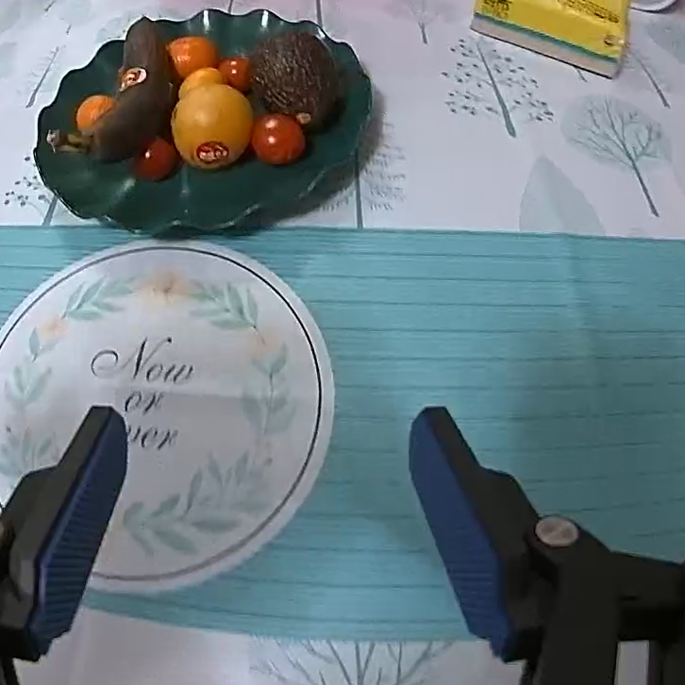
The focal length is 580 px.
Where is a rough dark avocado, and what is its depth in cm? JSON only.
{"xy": [294, 80], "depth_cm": 35.6}
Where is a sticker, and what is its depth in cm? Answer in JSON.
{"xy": [212, 155], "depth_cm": 35.6}
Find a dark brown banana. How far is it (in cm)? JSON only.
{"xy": [129, 106], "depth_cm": 34.7}
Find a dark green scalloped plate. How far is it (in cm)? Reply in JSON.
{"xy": [274, 187], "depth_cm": 36.1}
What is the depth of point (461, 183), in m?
0.358
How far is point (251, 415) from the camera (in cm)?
28.3
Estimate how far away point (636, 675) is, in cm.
17.9
